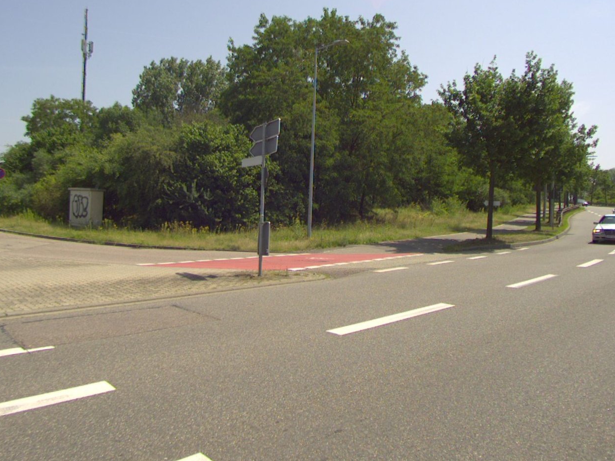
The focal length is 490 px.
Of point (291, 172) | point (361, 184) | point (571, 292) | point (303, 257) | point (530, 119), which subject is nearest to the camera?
point (571, 292)

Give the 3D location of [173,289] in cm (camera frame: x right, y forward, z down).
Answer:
(-252, 909, 107)

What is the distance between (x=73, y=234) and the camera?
20.2 meters

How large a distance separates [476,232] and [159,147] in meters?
18.0

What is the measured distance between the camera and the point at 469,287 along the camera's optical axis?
404 inches

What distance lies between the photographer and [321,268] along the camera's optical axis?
13364 millimetres

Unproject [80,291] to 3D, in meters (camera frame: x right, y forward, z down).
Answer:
(-3.99, 8.34, 1.04)

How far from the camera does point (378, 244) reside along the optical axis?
864 inches

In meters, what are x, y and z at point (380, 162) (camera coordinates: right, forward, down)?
(4.65, 32.19, -4.24)

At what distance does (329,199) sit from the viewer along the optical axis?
29042 millimetres

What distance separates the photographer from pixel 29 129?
38.2 m

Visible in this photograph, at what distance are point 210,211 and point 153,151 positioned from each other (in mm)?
4097

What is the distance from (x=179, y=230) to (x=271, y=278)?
38.9 ft

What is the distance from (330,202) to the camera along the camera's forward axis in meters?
32.5

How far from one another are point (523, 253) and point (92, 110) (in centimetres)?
3515

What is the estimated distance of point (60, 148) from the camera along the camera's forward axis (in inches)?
1324

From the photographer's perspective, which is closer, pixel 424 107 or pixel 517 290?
pixel 517 290

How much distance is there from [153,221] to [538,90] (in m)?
17.8

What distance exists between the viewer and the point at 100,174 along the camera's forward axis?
23679 millimetres

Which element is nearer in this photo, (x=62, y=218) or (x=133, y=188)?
(x=133, y=188)

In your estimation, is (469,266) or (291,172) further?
(291,172)

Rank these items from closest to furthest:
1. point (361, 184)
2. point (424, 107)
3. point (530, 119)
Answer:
point (530, 119)
point (361, 184)
point (424, 107)

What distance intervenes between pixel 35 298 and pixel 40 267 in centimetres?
410
